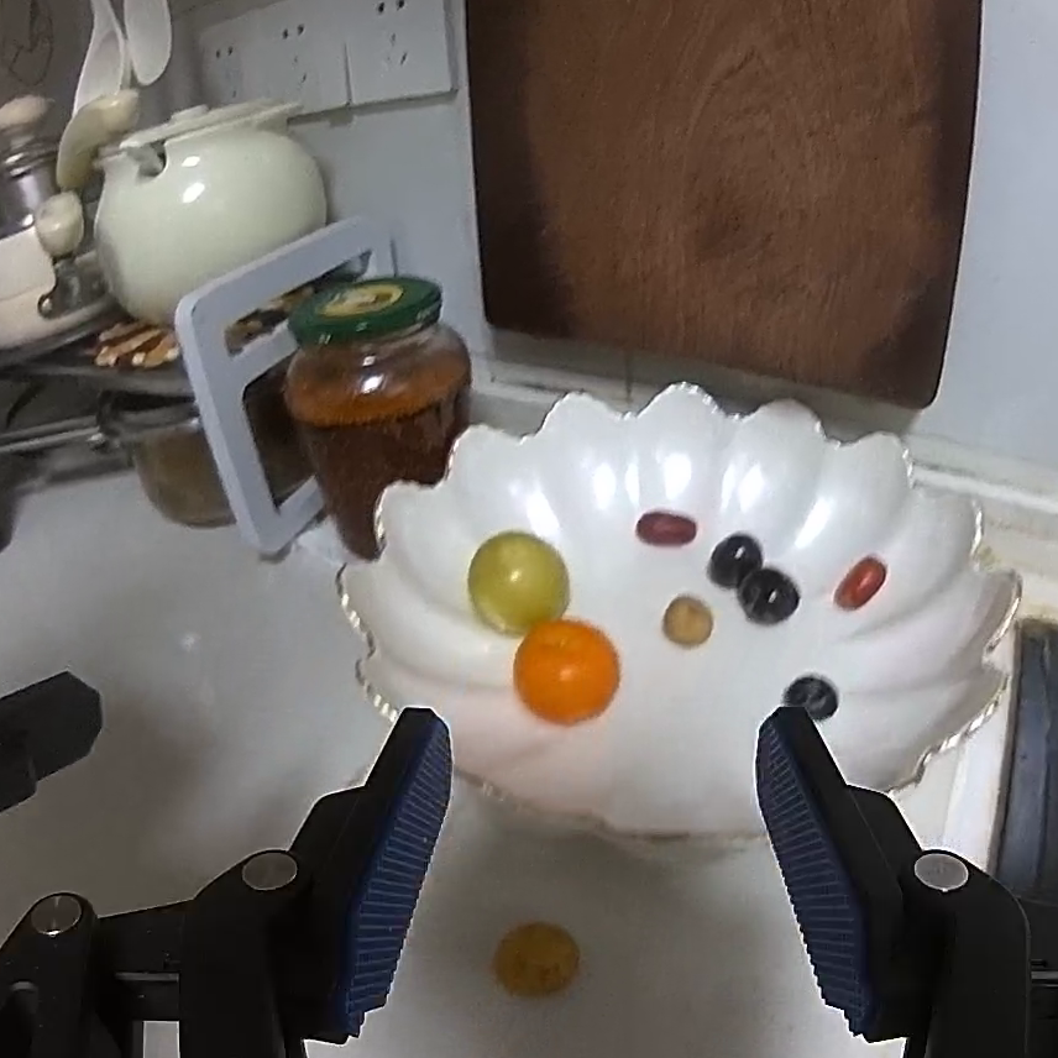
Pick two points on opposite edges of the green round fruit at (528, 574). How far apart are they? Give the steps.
Real size ≈ 4.8 cm
Edge pixels: (470, 604), (561, 558)
Apparent size = √((561 - 470)² + (604 - 558)²) = 102 px
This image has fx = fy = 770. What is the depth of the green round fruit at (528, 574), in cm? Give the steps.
Distance from the camera = focal length × real size / apparent size = 770 × 4.8 / 102 = 36.2 cm
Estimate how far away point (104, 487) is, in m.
0.528
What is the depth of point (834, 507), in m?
0.395
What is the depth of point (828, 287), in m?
0.347
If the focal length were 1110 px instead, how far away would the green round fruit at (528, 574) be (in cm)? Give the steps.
Distance from the camera = focal length × real size / apparent size = 1110 × 4.8 / 102 = 52.2 cm
